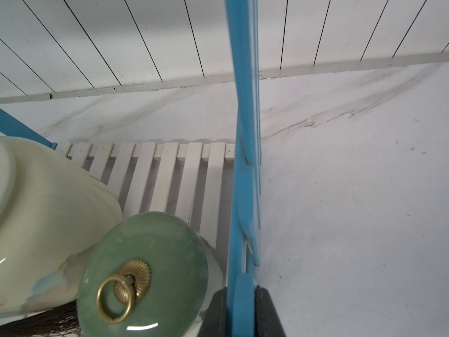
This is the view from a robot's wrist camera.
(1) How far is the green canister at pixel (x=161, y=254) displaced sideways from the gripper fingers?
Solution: 4.8 centimeters left
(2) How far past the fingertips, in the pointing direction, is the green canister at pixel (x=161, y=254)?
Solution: 2.8 centimeters
